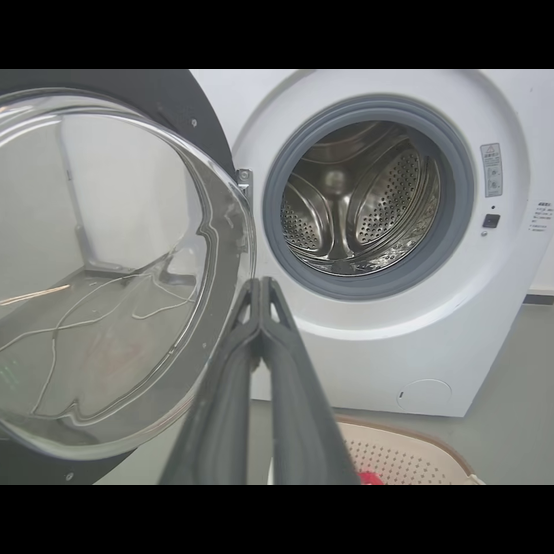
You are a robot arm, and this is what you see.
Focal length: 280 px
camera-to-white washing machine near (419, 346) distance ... 57.2cm
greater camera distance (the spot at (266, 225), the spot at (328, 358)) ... the spot at (328, 358)
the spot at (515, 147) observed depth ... 41.1cm
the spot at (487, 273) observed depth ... 49.7cm
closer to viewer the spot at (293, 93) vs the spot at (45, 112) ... the spot at (45, 112)
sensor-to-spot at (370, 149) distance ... 77.3cm
